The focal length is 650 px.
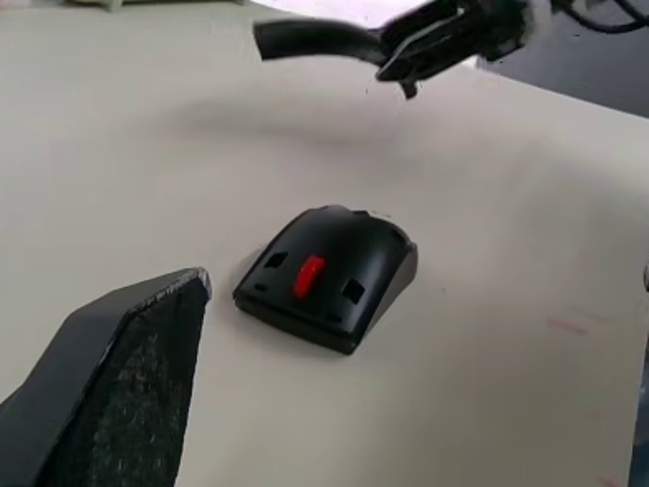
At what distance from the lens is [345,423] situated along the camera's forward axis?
21.7 cm

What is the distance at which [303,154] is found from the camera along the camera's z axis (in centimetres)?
41.8

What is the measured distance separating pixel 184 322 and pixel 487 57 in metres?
0.368

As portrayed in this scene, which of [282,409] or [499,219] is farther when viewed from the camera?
[499,219]

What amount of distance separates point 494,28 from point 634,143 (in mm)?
286

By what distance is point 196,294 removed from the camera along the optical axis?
9.9 centimetres

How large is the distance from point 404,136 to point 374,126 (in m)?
0.024

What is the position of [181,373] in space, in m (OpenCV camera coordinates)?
(-0.020, 0.018, 0.092)

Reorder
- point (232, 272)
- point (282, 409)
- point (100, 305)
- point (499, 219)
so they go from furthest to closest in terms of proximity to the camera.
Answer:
point (499, 219) > point (232, 272) > point (282, 409) > point (100, 305)

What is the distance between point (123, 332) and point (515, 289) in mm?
272

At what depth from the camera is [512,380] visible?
255 mm

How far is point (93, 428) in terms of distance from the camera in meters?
0.065

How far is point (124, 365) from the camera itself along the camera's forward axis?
73 mm

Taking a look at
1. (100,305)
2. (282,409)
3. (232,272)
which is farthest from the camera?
(232,272)

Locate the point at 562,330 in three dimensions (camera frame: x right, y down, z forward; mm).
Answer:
(108, 40, 292)

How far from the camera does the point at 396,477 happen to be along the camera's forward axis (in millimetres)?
200

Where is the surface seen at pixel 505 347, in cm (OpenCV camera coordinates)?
(7.7, 4.4, 27.4)

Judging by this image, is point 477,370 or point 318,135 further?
point 318,135

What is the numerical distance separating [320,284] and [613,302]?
0.163m

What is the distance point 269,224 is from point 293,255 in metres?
0.065

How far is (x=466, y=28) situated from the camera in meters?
0.402

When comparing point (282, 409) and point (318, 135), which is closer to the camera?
point (282, 409)

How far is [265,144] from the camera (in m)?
0.421
